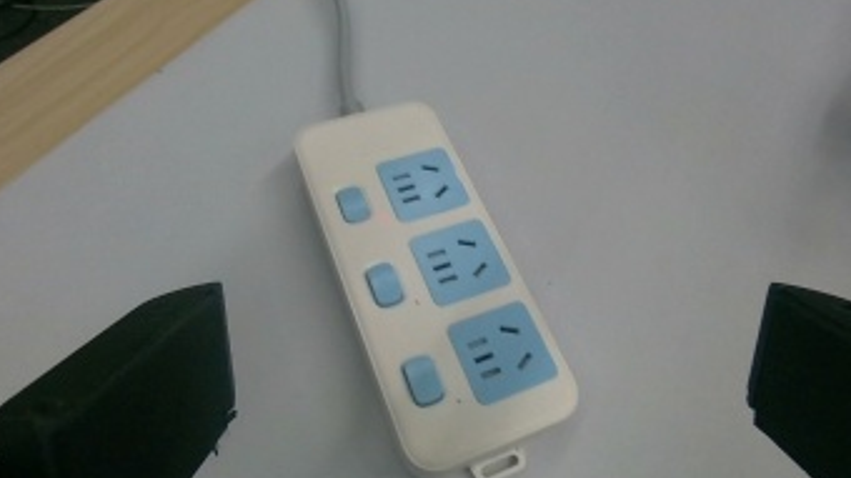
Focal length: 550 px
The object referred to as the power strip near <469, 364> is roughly 17 cm long.
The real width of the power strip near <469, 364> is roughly 7 cm.
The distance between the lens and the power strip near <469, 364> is 21 cm.
